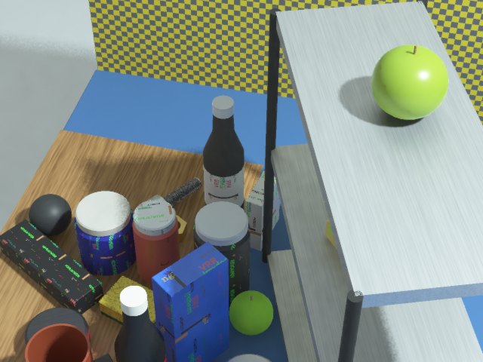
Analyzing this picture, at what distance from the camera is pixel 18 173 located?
243.8cm

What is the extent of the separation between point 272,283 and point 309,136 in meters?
0.450

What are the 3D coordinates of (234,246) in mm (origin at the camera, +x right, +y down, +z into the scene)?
(-9, 86, 1203)

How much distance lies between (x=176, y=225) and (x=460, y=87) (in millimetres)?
477

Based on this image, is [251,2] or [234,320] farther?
[251,2]

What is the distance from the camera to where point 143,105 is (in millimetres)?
1608

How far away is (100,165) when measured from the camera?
4.917 feet

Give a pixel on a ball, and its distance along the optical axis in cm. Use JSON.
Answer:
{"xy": [50, 214], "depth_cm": 134.4}

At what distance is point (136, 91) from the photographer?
1636 mm

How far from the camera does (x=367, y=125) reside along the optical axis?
90.6 centimetres

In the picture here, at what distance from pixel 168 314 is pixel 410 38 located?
434mm

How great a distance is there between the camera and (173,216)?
1252mm

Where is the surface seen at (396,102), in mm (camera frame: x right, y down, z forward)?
(150, -75, 876)

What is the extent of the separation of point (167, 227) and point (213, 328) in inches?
6.14

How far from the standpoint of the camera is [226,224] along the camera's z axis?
3.959 ft

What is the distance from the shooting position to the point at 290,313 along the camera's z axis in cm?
126.6

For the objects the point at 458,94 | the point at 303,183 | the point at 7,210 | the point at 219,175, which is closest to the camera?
the point at 458,94

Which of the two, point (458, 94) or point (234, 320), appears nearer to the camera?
point (458, 94)
